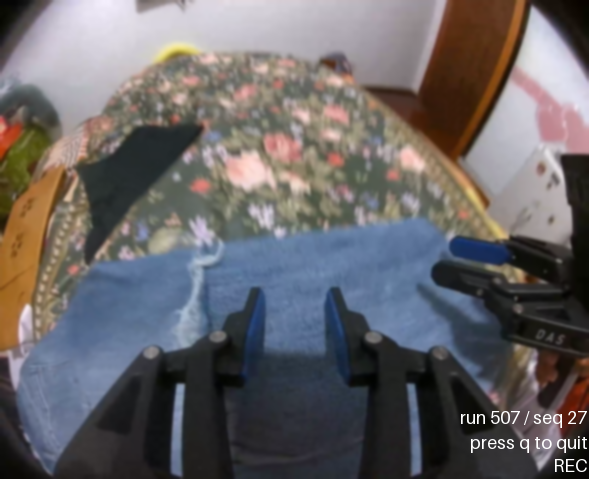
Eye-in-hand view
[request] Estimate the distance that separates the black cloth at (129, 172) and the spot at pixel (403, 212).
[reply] approx. 0.428 m
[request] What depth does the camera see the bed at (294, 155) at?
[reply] approx. 0.285 m
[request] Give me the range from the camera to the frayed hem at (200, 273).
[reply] approx. 0.140 m
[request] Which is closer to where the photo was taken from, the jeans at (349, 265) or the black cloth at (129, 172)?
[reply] the jeans
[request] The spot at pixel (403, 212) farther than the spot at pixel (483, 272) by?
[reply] approx. 0.168 m
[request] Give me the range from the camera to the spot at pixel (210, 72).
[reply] approx. 0.441 m
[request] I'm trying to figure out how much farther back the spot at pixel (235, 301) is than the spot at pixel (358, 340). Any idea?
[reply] approx. 0.059 m
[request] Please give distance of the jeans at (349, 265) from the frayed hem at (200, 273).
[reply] approx. 0.104 m
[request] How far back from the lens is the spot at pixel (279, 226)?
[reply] approx. 0.210 m
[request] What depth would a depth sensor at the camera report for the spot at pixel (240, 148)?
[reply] approx. 0.243 m
